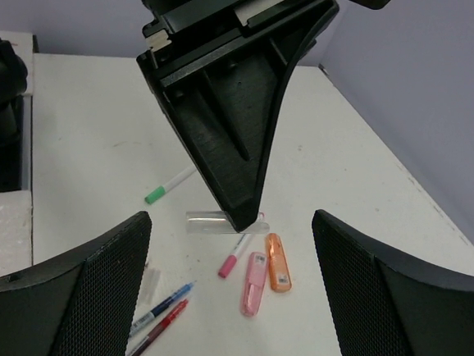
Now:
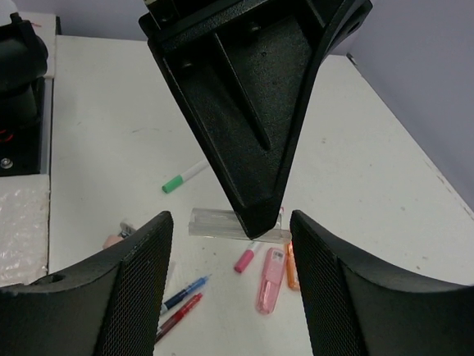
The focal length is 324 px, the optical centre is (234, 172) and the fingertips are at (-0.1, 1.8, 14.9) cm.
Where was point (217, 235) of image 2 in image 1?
[210, 232]
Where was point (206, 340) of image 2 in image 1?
[193, 344]
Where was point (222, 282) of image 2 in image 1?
[207, 288]
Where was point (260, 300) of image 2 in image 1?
[244, 303]
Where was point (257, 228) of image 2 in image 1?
[243, 223]
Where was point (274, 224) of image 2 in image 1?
[255, 219]
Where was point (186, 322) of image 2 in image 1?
[173, 329]
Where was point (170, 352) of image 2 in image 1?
out of view
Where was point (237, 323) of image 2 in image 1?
[223, 327]
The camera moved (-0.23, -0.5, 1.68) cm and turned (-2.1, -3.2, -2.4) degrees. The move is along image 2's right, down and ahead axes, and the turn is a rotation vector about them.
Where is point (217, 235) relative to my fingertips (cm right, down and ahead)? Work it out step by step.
Same point in image 1: (210, 232)
Lens distortion: small
Without the rotation = (210, 232) rotated by (2.1, 3.2, 2.4) degrees = (226, 219)
Shift in y = 219 - 235 = -16 px
Pixels from centre = 219 - 172 = 47 px
Depth = (focal length × move down - pixels from centre × move ahead) / shift = (324 × (-0.5) - 47 × 1.68) / (-16) = (-162 - 78.96) / (-16) = -240.96 / (-16) = 15.1 cm
Right of the camera = (x - centre x) × depth / focal length = (217 - 234) × 15.1 / 324 = -0.8 cm
Down from the camera = (y - centre y) × depth / focal length = (235 - 172) × 15.1 / 324 = 2.9 cm
From the fingertips = (right, down, depth) - fingertips = (-0.8, 2.9, 15.1) - (-0.1, 1.8, 14.9) = (-0.7, 1.1, 0.2) cm
Is that point where the fingertips would close? yes
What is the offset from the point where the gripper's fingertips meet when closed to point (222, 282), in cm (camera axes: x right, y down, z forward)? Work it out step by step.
Same point in image 1: (207, 288)
Lens distortion: small
Without the rotation = (207, 288) rotated by (2.1, 3.2, 2.4) degrees = (221, 274)
Shift in y = 274 - 282 = -8 px, too small to triangulate
Depth by eye ≈ 38.8 cm
Right of the camera = (x - centre x) × depth / focal length = (222 - 234) × 38.8 / 324 = -1.4 cm
Down from the camera = (y - centre y) × depth / focal length = (282 - 172) × 38.8 / 324 = 13.2 cm
From the fingertips = (right, down, depth) - fingertips = (-1.4, 13.2, 38.8) - (-0.1, 1.8, 14.9) = (-1.3, 11.4, 23.9) cm
Is that point where the fingertips would close? no
